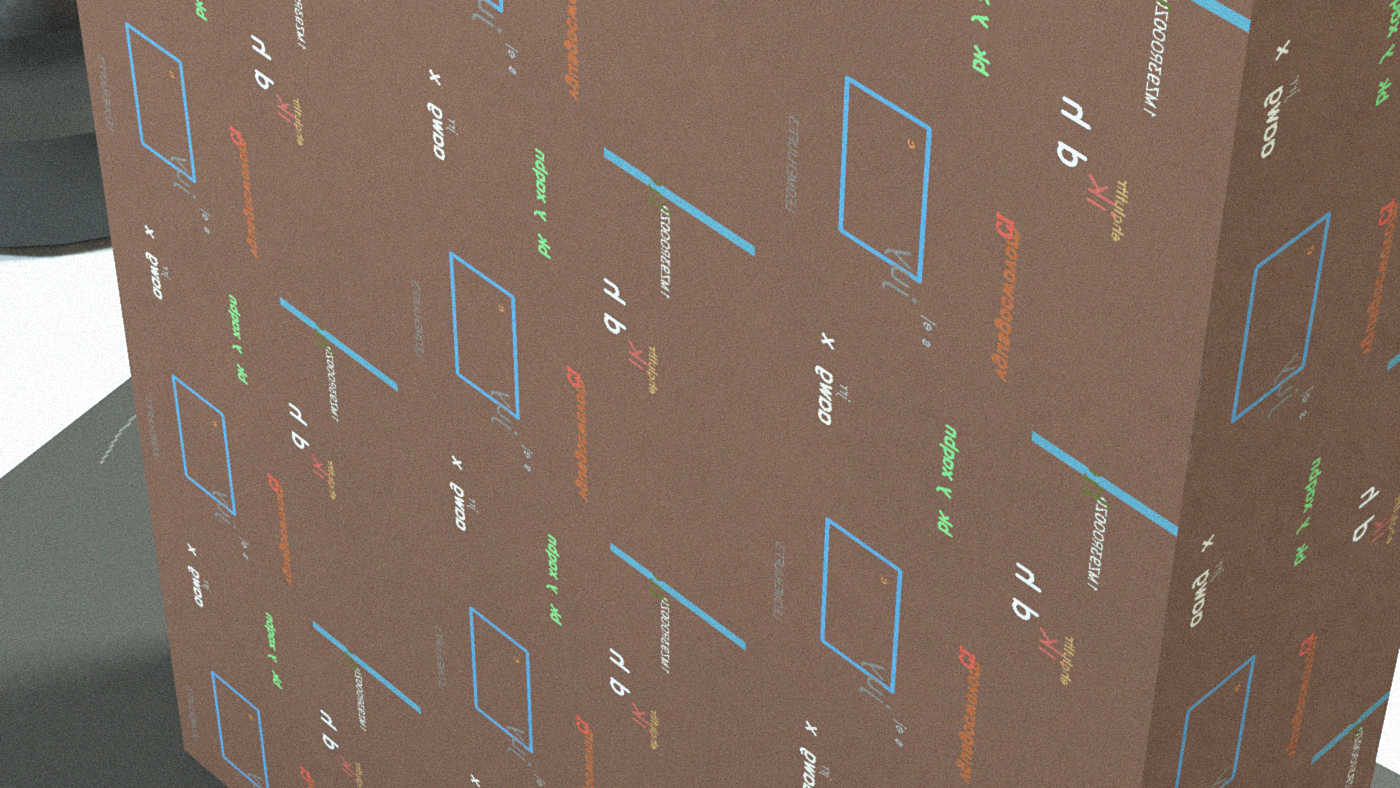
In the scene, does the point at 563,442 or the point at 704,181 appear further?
the point at 563,442

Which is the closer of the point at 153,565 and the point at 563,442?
the point at 563,442

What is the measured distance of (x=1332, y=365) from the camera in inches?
15.16

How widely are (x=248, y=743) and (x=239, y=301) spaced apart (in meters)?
0.108

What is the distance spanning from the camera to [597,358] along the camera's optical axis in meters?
0.448

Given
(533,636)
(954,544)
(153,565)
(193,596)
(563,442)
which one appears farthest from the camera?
(153,565)

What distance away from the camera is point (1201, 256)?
35.2 cm

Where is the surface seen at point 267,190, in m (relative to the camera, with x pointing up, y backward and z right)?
(0.028, -0.490, -0.060)

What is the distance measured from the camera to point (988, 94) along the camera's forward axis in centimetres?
36.4

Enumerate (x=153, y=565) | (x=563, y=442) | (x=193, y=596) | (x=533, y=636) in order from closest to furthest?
(x=563, y=442) → (x=533, y=636) → (x=193, y=596) → (x=153, y=565)

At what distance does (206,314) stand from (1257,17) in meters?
0.231

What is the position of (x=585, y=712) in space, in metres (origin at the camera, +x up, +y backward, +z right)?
(-0.045, -0.498, -0.016)

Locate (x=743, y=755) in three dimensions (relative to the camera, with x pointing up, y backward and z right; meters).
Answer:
(-0.048, -0.471, 0.006)

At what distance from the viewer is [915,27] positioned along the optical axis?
0.367 metres

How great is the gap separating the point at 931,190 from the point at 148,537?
30.6 cm

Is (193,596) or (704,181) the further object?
(193,596)

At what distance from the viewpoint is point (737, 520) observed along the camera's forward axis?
0.442 metres

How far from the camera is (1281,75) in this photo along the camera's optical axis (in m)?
0.341

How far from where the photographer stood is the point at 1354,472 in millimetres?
405

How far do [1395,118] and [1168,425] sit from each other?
3.9 centimetres

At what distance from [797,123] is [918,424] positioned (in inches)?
1.50

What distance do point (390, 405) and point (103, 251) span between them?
0.766 ft

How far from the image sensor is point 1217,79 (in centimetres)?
33.8
